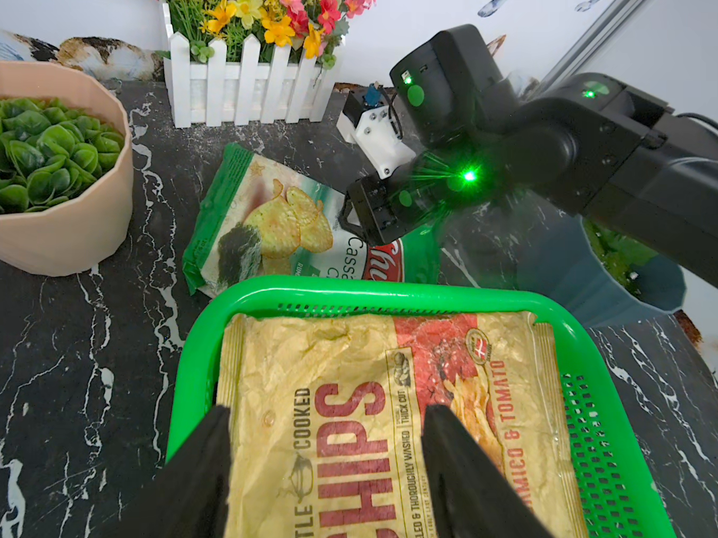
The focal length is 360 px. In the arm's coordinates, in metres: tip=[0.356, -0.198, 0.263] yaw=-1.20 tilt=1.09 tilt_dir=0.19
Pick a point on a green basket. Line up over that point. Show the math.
Green basket: pixel (625, 513)
Going straight down, the gripper lands at: (246, 456)
Gap right in the picture ~ 0.307 m
Gap up in the picture ~ -0.035 m
Picture right, in the arm's axes = (cos(yaw), sin(yaw)) = (cos(-1.20), sin(-1.20)) = (0.362, -0.932)
Picture up, in the arm's axes = (-sin(yaw), cos(yaw)) = (0.932, 0.362)
Move = gap right * picture right + gap up * picture up = 0.307 * (0.362, -0.932) + (-0.035) * (0.932, 0.362) = (0.079, -0.299) m
Goal = tip + move = (0.356, -0.198) + (0.079, -0.299) = (0.435, -0.497) m
Length of the move = sqrt(0.079**2 + (-0.299)**2) = 0.309 m
Lined up before moving (within 0.02 m)? 0.309 >= 0.02, so no
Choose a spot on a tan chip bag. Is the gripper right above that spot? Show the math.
Tan chip bag: pixel (327, 389)
Going straight down, the gripper lands at: (246, 456)
Gap right in the picture ~ 0.055 m
Gap up in the picture ~ 0.041 m
Picture right, in the arm's axes = (cos(yaw), sin(yaw)) = (cos(-1.20), sin(-1.20)) = (0.362, -0.932)
Picture up, in the arm's axes = (-sin(yaw), cos(yaw)) = (0.932, 0.362)
Move = gap right * picture right + gap up * picture up = 0.055 * (0.362, -0.932) + 0.041 * (0.932, 0.362) = (0.058, -0.036) m
Goal = tip + move = (0.356, -0.198) + (0.058, -0.036) = (0.414, -0.234) m
Length of the move = sqrt(0.058**2 + (-0.036)**2) = 0.068 m
Lined up (within 0.02 m)? 0.068 >= 0.02, so no
